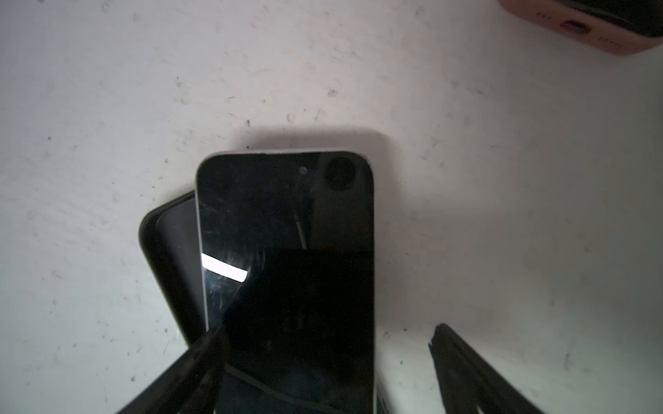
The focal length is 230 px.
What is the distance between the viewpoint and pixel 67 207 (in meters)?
0.11

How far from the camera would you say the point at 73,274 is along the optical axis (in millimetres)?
115

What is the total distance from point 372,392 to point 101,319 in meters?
0.14

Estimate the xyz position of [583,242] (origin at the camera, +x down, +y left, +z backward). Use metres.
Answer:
(0.017, -0.119, -0.110)

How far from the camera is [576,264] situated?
0.363ft

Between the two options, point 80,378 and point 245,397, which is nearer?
point 245,397

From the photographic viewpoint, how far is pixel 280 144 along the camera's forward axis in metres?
0.11

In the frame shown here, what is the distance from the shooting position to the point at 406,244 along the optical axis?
0.366 feet

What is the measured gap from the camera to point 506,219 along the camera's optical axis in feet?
0.36

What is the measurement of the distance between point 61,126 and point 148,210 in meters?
0.05

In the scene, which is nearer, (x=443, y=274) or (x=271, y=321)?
(x=271, y=321)

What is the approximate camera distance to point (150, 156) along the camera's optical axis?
0.358 feet

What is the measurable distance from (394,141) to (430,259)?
0.182 feet

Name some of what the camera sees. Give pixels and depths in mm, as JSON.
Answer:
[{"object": "phone", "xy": [287, 222], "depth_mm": 87}, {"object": "case", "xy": [172, 258], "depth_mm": 110}]

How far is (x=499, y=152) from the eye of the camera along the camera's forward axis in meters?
0.11

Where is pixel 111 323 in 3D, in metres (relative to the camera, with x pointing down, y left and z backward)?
(0.057, 0.111, -0.118)

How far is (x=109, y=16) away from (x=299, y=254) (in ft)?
0.43
